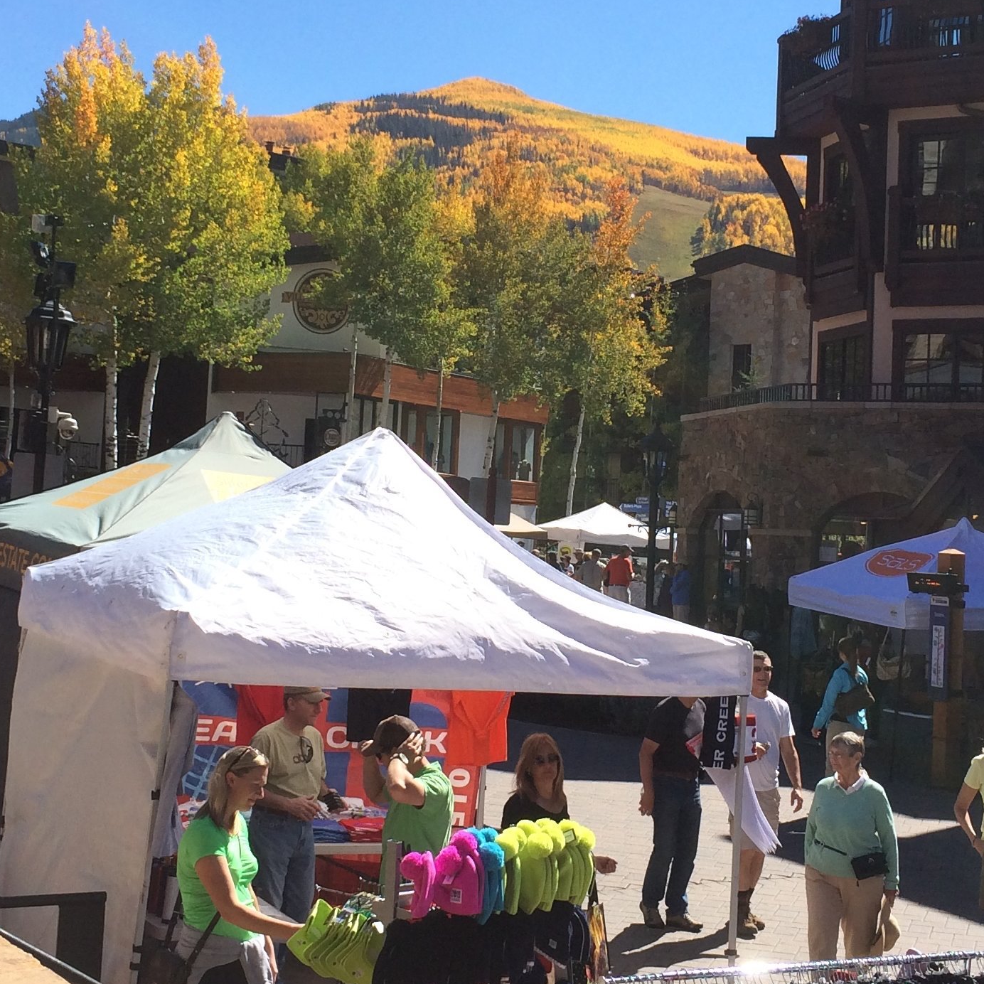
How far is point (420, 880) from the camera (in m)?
5.125
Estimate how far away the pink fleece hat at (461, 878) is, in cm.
514.1
